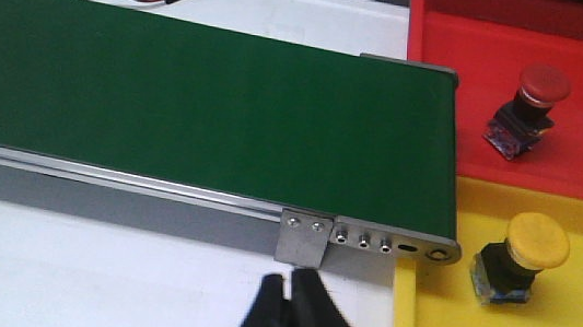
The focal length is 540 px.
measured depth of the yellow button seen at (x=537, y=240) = 0.330 metres.
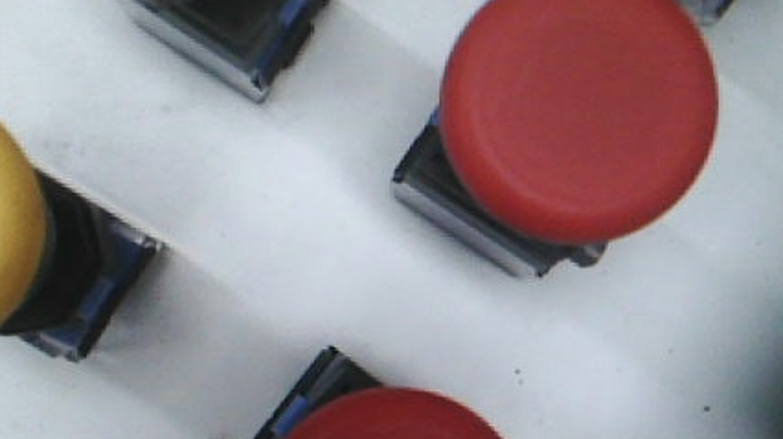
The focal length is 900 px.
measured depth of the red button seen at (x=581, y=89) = 0.122 metres.
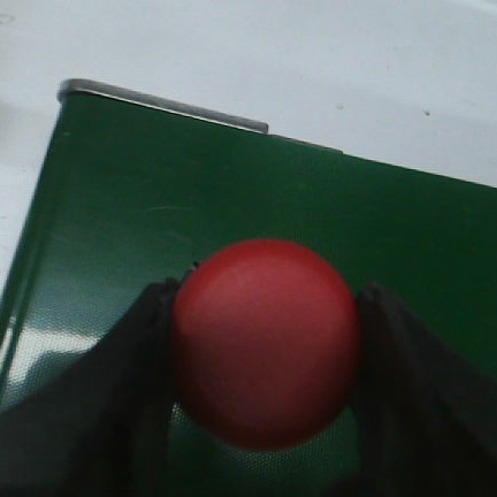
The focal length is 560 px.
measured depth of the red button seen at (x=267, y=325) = 0.108 metres.
